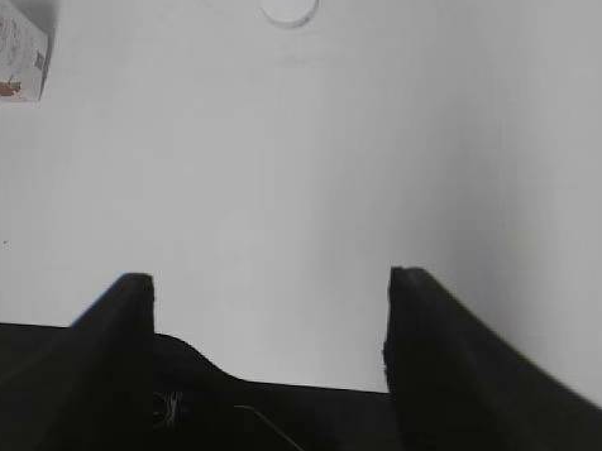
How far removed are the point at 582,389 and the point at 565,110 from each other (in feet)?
0.552

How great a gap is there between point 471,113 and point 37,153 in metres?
0.294

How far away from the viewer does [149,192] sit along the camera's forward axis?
0.411 metres

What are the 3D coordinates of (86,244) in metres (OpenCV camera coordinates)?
(-0.142, 0.013, 0.408)

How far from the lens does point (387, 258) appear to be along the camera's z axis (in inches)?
15.36

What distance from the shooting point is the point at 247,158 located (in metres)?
0.409

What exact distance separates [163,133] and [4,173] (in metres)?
0.115

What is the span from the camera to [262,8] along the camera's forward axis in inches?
16.78

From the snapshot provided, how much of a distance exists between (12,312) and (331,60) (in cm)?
26.9

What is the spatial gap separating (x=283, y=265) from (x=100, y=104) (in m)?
0.173

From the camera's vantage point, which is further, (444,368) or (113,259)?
(113,259)

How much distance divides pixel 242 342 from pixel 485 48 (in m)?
0.247

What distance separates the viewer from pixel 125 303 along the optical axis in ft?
0.333

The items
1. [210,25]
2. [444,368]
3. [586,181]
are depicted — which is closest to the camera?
[444,368]

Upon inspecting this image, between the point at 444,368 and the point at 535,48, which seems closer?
the point at 444,368

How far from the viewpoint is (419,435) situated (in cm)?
10.5

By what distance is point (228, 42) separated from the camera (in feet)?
1.396

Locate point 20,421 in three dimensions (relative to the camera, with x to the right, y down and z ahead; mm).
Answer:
(-32, 22, 72)

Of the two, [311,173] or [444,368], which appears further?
[311,173]

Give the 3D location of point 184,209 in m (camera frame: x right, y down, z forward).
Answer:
(-0.077, -0.011, 0.407)

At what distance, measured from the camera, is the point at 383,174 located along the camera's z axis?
0.400m

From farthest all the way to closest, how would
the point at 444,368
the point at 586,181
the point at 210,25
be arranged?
1. the point at 210,25
2. the point at 586,181
3. the point at 444,368

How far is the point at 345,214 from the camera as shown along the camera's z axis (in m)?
0.397
